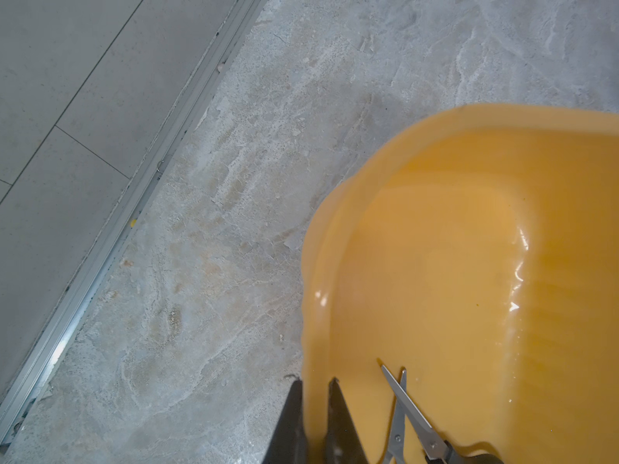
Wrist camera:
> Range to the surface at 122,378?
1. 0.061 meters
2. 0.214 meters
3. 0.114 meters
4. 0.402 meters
2
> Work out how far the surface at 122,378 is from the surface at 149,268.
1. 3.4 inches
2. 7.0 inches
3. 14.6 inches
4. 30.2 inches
1
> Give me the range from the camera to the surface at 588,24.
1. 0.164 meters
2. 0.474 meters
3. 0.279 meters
3
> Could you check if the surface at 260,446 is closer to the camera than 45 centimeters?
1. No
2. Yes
2
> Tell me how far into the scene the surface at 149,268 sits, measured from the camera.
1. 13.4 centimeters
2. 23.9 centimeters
2
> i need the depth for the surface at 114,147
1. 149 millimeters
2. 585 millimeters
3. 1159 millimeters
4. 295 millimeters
4
